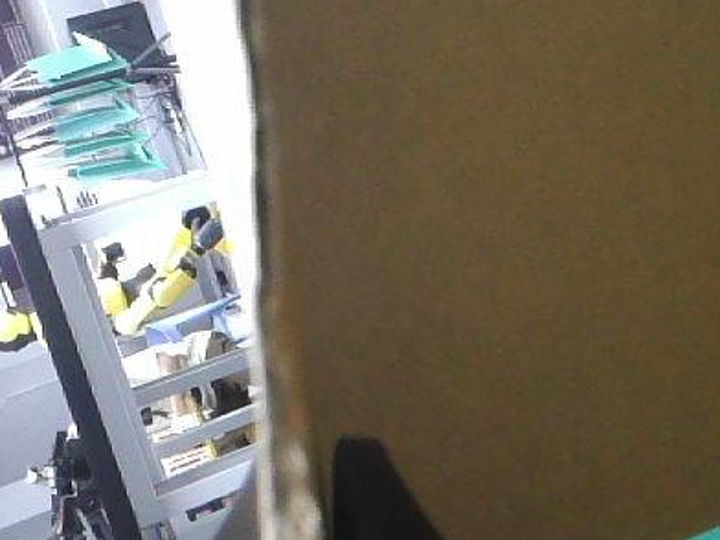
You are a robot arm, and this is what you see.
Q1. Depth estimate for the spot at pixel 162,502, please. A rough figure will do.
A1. 63 in

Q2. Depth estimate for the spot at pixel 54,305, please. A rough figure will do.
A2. 57 in

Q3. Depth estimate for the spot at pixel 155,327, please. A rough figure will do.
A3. 125 in

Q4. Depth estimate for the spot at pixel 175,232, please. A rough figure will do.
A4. 109 in

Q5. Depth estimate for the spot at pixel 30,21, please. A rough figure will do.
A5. 158 in

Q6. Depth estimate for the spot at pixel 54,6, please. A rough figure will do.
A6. 159 in

